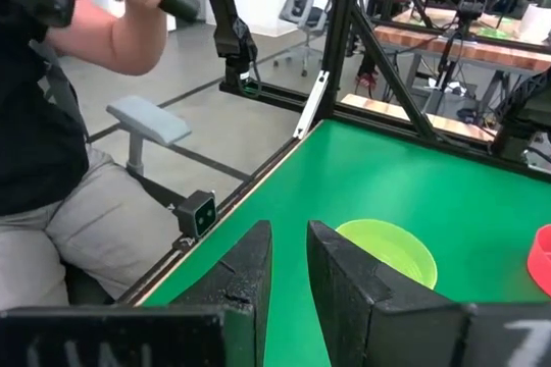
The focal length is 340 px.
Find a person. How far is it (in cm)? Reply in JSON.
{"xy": [20, 153], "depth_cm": 46.1}
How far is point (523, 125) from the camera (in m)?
0.597
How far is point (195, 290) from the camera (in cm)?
6.4
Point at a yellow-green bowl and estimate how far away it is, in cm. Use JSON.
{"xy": [389, 250], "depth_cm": 42.5}
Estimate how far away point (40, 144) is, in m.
0.482
